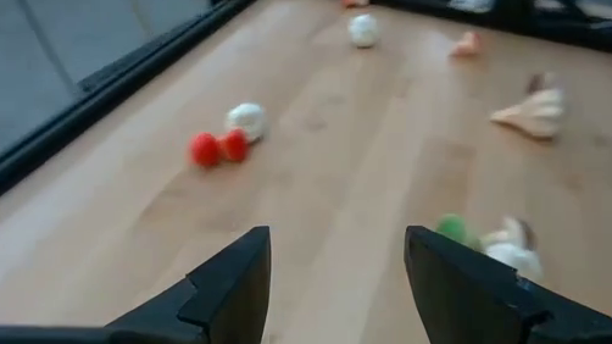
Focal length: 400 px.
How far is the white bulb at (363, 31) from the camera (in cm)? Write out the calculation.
Real size ≈ 4.1 cm
Opposite edges: (363, 15), (363, 46)
Size in the image = 46 − 15 = 31 px
Distance from the camera = focal length × real size ÷ size in the image = 400 × 4.1 ÷ 31 = 52.9 cm
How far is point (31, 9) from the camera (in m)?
2.684
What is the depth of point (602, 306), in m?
0.267
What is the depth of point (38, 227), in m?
0.298
